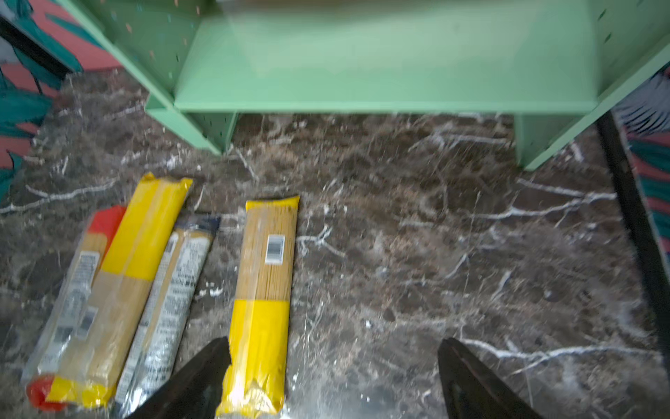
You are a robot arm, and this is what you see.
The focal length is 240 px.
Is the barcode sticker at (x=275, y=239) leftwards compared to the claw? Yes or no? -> yes
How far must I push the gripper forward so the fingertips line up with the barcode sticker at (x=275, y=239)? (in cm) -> About 23.0 cm.
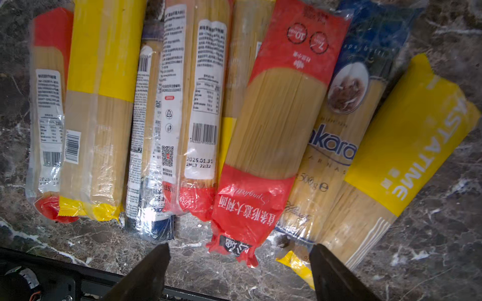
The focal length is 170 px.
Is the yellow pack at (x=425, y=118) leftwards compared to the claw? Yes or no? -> no
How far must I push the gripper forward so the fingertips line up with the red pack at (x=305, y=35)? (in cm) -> About 14.3 cm.
